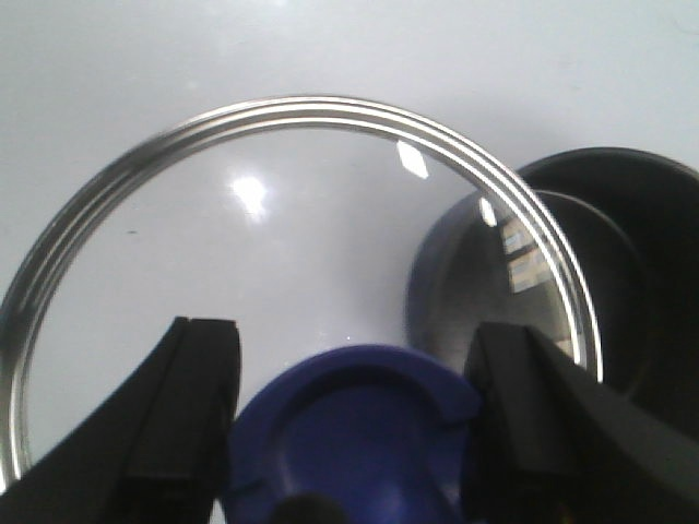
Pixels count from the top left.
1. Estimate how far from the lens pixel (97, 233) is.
30.8cm
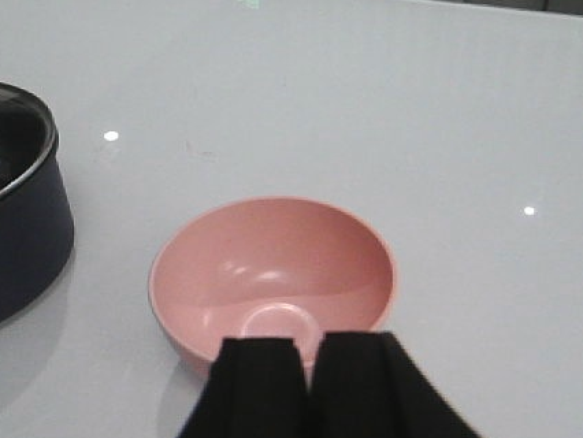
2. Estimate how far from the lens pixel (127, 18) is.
79.2cm
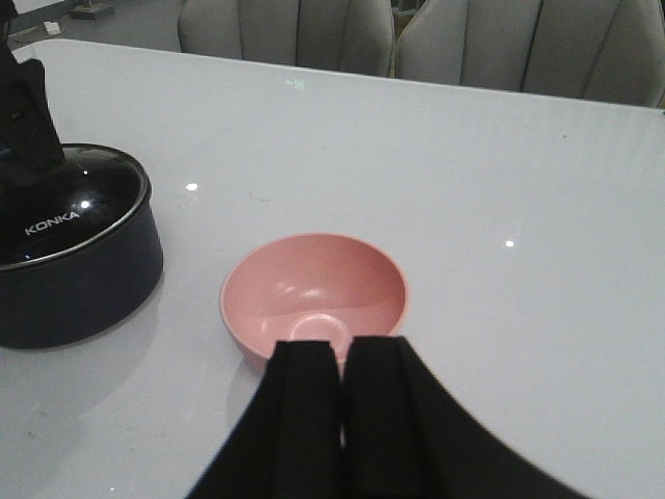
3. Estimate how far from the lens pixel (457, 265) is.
47.3cm
